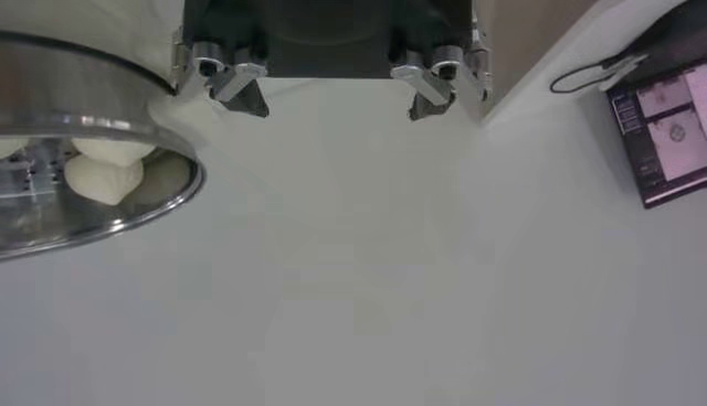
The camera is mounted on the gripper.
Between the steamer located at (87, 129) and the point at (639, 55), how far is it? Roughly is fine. Around 701 mm, point to point.
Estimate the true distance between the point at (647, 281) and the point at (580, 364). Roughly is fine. Looks like 208 mm.
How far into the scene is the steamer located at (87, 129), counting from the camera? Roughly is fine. 246 mm, roughly.
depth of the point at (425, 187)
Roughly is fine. 694 mm, roughly.
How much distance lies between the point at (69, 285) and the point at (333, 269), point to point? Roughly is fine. Approximately 448 mm.
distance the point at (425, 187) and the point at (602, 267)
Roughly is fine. Straight line: 369 mm.
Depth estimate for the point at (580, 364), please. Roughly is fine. The point at (580, 364) sits about 653 mm away.
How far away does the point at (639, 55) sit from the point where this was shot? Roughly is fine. About 541 mm from the camera.
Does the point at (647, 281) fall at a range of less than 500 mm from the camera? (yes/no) no
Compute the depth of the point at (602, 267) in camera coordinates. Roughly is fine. Roughly 684 mm.
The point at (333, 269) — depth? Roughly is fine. Estimated at 661 mm.
